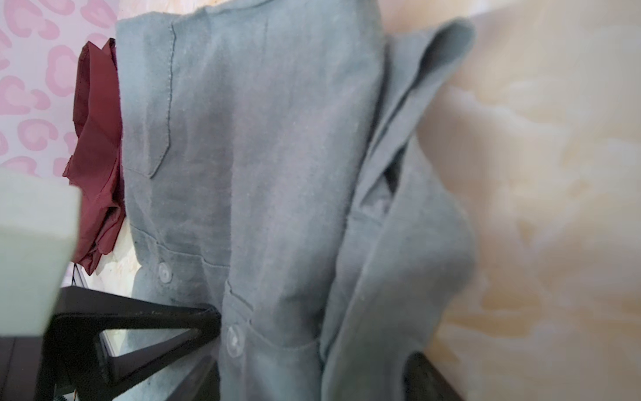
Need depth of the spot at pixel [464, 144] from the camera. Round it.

9 cm.

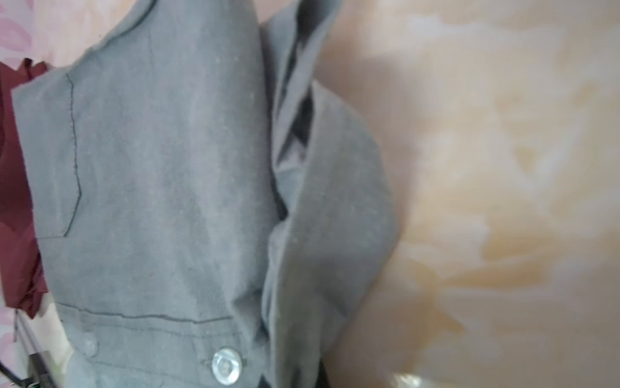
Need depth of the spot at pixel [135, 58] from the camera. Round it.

12 cm.

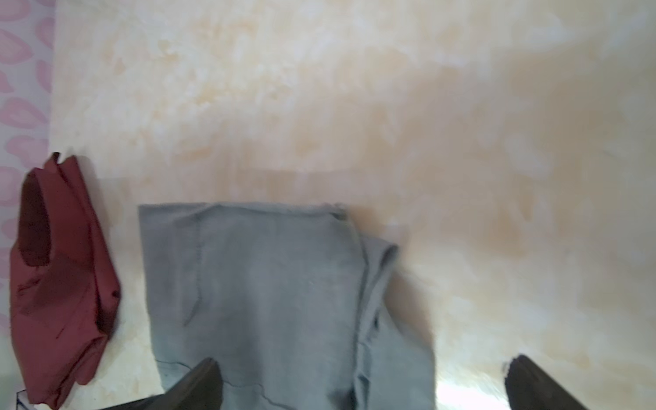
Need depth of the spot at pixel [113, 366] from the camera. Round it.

40 cm.

